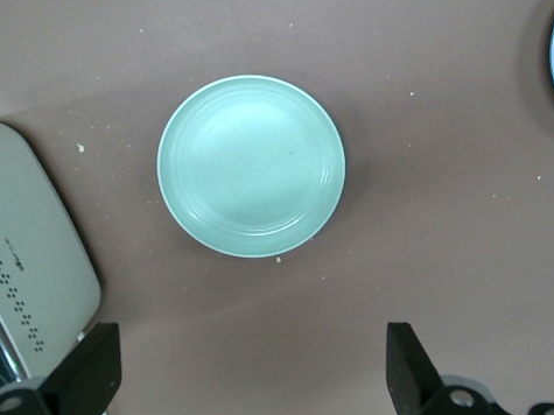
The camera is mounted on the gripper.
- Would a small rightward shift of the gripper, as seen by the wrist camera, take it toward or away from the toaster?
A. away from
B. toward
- A.
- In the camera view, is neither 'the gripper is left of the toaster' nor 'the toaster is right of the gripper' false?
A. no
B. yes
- A.
